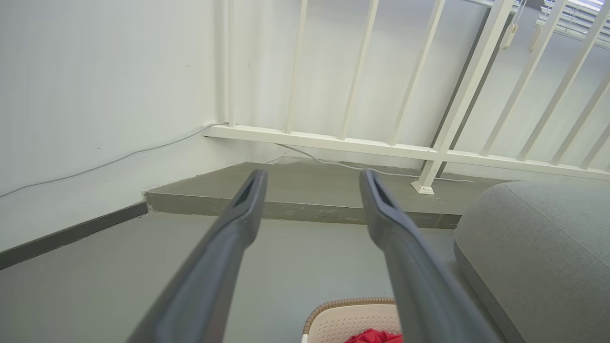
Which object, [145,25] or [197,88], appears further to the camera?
[197,88]

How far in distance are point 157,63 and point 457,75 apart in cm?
110.9

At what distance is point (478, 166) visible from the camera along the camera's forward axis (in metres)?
1.120

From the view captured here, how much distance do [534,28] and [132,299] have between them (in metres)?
1.488

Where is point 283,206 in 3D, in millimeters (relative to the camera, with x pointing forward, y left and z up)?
(757, 64, -135)

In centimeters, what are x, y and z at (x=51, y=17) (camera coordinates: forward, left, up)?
(40.1, 47.4, 27.7)

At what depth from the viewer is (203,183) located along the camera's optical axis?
30.79 inches

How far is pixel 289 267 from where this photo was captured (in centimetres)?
62.9

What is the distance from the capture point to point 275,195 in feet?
2.576

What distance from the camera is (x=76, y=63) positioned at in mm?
459

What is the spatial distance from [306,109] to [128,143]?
0.649 meters

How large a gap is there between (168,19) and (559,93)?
128.2 cm

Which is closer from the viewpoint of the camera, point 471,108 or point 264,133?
point 264,133

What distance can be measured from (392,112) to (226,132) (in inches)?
28.23

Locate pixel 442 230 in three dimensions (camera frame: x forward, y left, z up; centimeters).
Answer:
(84.2, -51.1, -24.2)

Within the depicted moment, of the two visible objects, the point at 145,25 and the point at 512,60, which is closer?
the point at 145,25

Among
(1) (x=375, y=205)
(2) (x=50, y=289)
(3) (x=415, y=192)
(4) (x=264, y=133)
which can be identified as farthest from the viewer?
(3) (x=415, y=192)

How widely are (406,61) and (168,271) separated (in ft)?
3.556

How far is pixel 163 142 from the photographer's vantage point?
2.186ft

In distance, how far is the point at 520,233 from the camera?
48.1 cm

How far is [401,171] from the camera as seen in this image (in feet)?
3.533

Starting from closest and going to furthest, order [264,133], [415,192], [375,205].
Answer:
[375,205] → [264,133] → [415,192]

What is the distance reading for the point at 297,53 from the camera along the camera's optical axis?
0.670m
